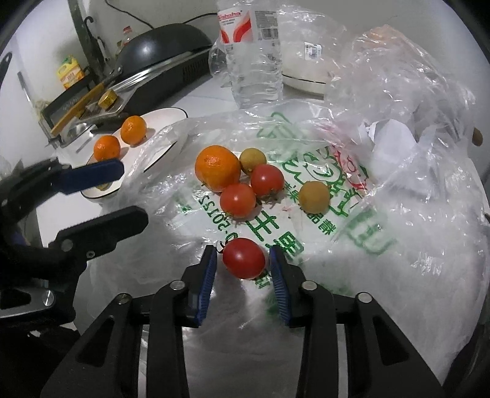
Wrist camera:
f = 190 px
To centre the tangerine at column 107, row 147 by trimming the frame, which side should I trim, right or left?
Right
If the camera focused exactly on the tangerine at column 107, row 147, would the small red tomato at column 244, row 259 be blurred because it lies in front of the focus or behind the focus?
In front of the focus
If this photo were flipped left-to-right, would the tangerine at column 107, row 147 appear to the right or left of the orange at column 216, row 167?
Right
Is `depth(the small red tomato at column 244, row 259) - depth(the tangerine at column 107, row 147)` positive or negative?
Negative
